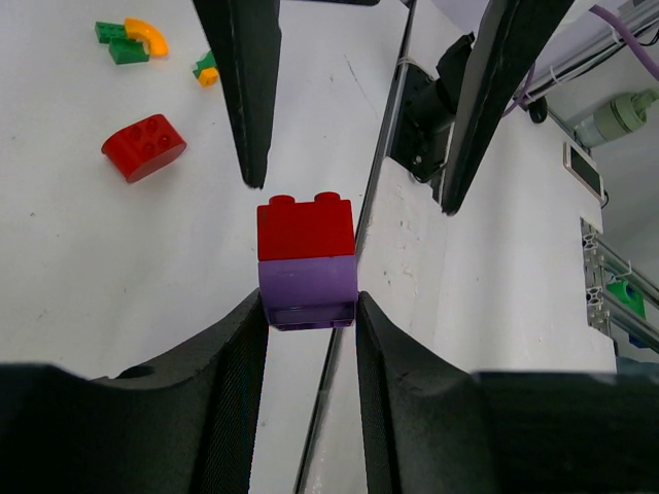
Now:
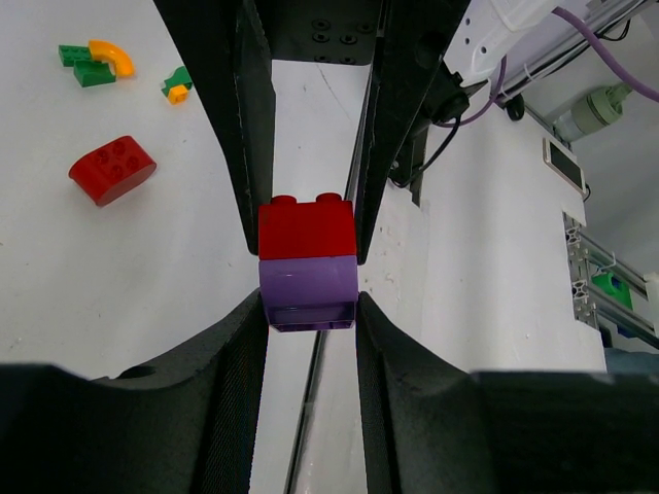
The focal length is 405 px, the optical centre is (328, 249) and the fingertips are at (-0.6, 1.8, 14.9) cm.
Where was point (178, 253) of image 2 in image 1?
[204, 234]
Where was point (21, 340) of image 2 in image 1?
[49, 309]
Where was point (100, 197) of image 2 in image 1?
[131, 173]
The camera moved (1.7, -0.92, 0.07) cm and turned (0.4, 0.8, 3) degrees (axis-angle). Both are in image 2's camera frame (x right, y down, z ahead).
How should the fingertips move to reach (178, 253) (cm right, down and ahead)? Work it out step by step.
Same point in image 1: (204, 234)
Lens distortion: small
With the camera's turn undone = (204, 234) rotated by (-0.4, -0.8, -3) degrees = (197, 243)
Shift in x = 197 - 178 = 19 px
Pixels from centre = 197 - 328 = -131 px
Depth = (focal length · move right - pixels from centre · move ahead) / shift = (405 · 1.7 - (-131) · 0.07) / 19 = (688.5 - (-9.17)) / 19 = 697.67 / 19 = 36.7 cm
Right of the camera = (x - centre x) · depth / focal length = (178 - 328) · 36.7 / 405 = -13.6 cm
Down from the camera = (y - centre y) · depth / focal length = (253 - 249) · 36.7 / 405 = 0.4 cm
Offset = (right, down, depth) - fingertips = (-13.6, 0.4, 36.7) - (-0.6, 1.8, 14.9) = (-13.0, -1.4, 21.8) cm
Between the fingers? no
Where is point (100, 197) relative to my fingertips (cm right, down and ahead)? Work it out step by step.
Same point in image 1: (131, 173)
Lens distortion: small
With the camera's turn undone = (131, 173) rotated by (-0.4, -0.8, -3) degrees = (121, 186)
Shift in x = 121 - 100 = 21 px
Pixels from centre = 121 - 328 = -207 px
Depth = (focal length · move right - pixels from centre · move ahead) / shift = (405 · 1.7 - (-207) · 0.07) / 21 = (688.5 - (-14.49)) / 21 = 702.99 / 21 = 33.5 cm
Right of the camera ≈ -19.1 cm
Down from the camera ≈ -4.4 cm
Offset = (right, down, depth) - fingertips = (-19.1, -4.4, 33.5) - (-0.6, 1.8, 14.9) = (-18.5, -6.2, 18.6) cm
Between the fingers? no
